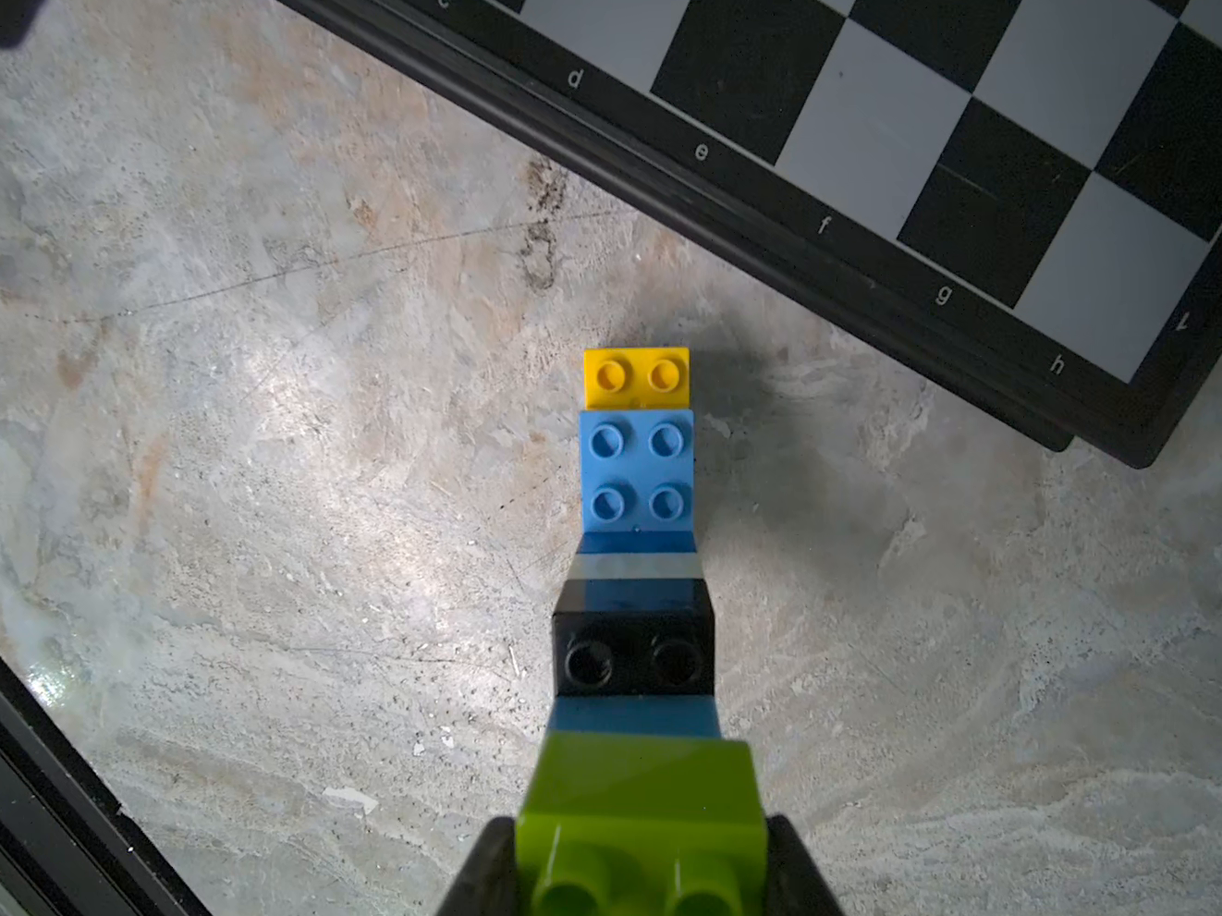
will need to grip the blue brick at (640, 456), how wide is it 2.9cm.
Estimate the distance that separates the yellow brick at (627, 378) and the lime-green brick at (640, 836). 12.2cm.
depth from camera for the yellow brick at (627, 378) 17.9cm.
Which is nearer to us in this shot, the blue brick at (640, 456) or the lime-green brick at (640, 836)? The lime-green brick.
